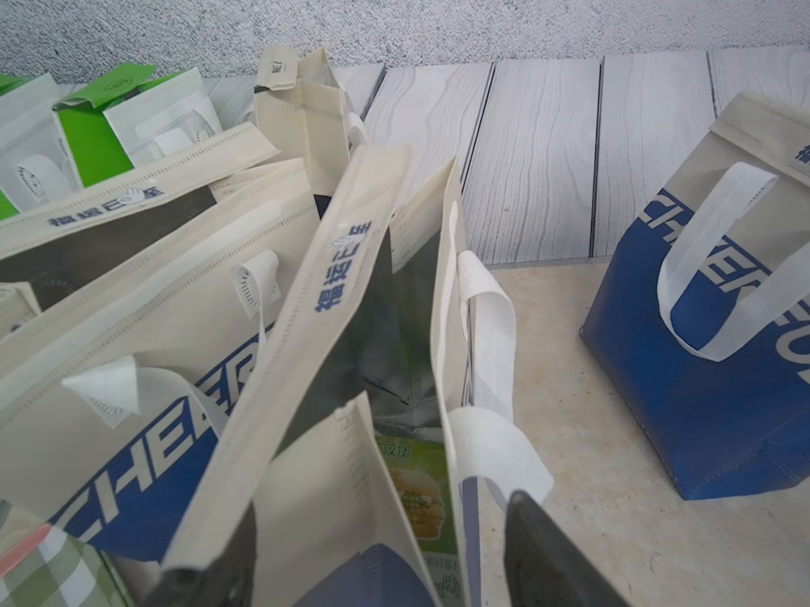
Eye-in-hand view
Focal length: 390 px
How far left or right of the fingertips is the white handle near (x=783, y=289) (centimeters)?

26.2 centimeters to the right

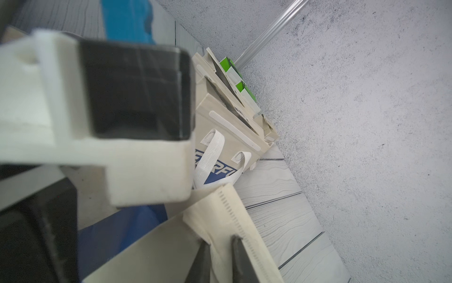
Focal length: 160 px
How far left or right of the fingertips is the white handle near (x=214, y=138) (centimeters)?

1.6 centimeters to the left

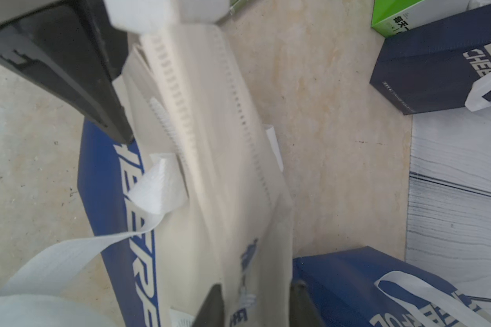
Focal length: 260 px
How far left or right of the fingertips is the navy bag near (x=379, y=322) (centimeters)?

12.9 centimeters to the right

